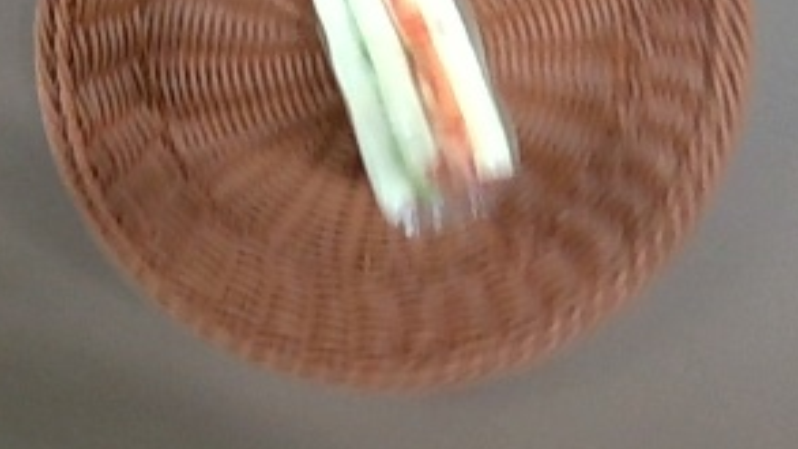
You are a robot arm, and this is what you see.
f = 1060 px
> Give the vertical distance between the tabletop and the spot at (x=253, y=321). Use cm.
around 4.1 cm
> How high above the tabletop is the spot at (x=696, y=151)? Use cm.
around 4.7 cm
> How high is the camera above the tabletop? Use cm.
around 48.1 cm
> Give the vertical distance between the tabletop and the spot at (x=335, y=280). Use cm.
around 1.8 cm
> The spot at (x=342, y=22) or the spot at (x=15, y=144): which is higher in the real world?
the spot at (x=342, y=22)
